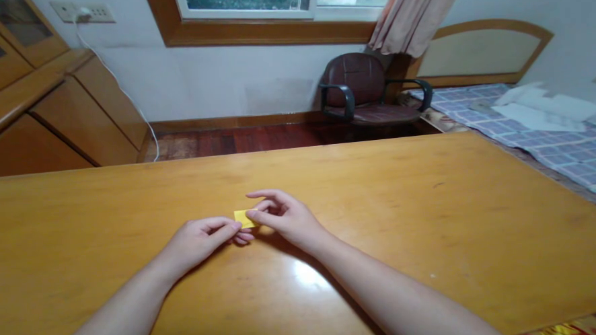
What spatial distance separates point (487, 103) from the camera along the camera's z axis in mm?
1598

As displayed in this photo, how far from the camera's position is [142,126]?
141.5 centimetres

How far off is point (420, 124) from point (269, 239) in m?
1.567

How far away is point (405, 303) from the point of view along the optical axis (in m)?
0.233

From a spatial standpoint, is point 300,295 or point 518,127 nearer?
point 300,295

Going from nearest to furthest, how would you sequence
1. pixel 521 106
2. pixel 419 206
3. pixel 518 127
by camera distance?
1. pixel 419 206
2. pixel 518 127
3. pixel 521 106

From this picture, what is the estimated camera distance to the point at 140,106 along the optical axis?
1.440 m

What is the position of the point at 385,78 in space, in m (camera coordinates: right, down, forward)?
(0.603, -0.825, 1.627)

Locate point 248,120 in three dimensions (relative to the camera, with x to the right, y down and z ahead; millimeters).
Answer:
(-425, -529, 1786)

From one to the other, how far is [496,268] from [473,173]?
0.848 feet

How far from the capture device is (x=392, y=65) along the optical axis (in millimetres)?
1612

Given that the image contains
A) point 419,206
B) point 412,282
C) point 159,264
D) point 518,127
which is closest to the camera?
point 159,264

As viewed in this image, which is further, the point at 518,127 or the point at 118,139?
the point at 518,127

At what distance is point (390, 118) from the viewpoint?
1.361 metres

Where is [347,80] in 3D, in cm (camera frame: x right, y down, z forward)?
(31.6, -76.6, 150.2)

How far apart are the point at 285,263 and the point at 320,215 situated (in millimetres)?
127

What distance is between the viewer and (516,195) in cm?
46.8

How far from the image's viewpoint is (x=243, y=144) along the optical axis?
5.301ft

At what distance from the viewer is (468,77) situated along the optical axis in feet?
5.762

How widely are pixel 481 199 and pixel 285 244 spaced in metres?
0.405

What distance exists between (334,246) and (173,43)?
1.611 meters

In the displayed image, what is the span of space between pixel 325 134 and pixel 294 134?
0.273 metres

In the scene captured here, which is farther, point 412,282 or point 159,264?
point 412,282
